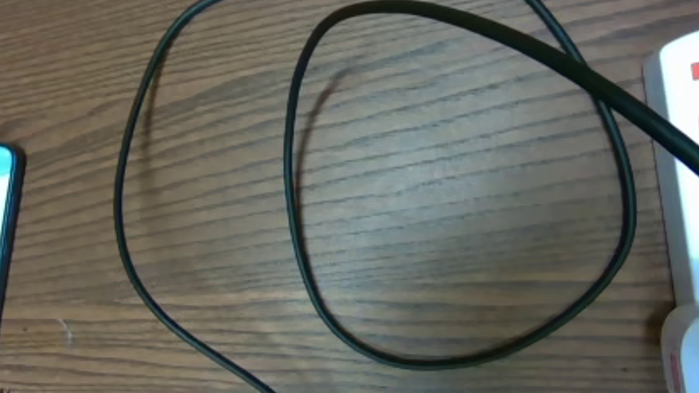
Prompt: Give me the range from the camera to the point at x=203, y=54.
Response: 30.8 centimeters

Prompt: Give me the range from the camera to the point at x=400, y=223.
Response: 28.5 centimeters

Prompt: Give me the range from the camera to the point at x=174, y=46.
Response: 31.1 centimeters

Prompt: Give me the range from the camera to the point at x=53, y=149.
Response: 32.6 centimeters

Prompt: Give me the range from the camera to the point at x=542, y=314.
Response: 27.1 centimeters

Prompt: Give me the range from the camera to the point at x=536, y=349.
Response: 27.2 centimeters

